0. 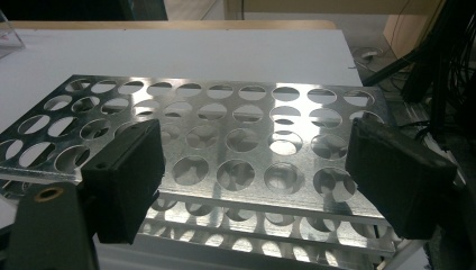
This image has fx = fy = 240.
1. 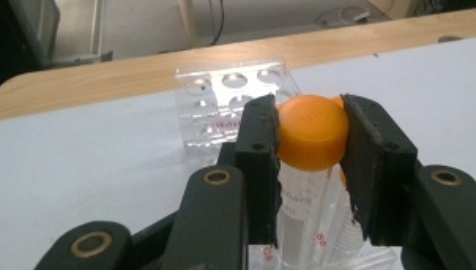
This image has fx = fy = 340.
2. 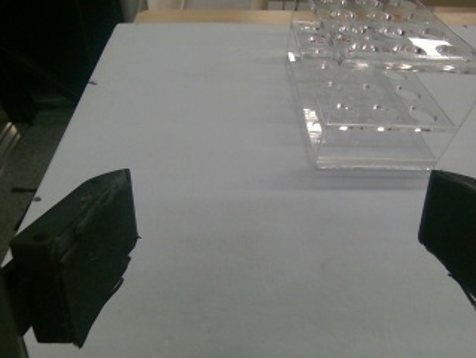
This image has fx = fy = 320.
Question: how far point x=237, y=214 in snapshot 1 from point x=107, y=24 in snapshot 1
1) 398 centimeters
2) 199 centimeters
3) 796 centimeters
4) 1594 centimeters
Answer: 2

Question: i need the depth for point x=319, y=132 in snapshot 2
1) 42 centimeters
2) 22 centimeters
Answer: 2

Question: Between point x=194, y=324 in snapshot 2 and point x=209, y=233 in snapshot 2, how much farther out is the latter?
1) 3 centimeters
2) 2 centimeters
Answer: 1

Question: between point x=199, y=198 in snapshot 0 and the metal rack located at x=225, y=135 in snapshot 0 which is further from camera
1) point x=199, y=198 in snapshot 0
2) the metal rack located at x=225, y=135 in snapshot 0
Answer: 2

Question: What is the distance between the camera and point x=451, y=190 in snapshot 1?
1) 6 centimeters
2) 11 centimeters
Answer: 1

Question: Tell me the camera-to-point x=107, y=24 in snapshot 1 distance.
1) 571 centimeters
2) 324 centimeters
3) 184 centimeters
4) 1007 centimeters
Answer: 3

